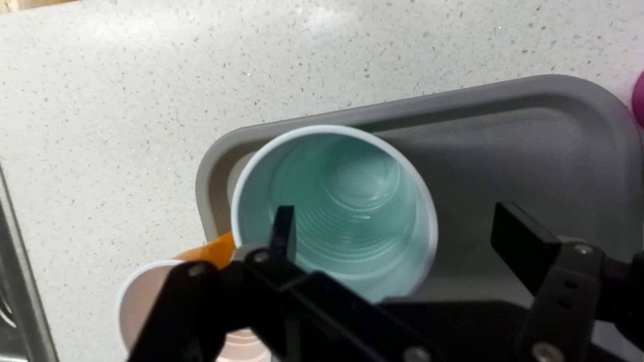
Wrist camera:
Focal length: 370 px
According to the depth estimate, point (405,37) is 0.25 m from the camera.
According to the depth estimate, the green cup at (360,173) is 0.27 m from the camera.
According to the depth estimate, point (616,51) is 0.23 m from the camera.
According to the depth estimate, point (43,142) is 0.33 m from the camera.
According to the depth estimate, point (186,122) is 0.30 m from the camera.
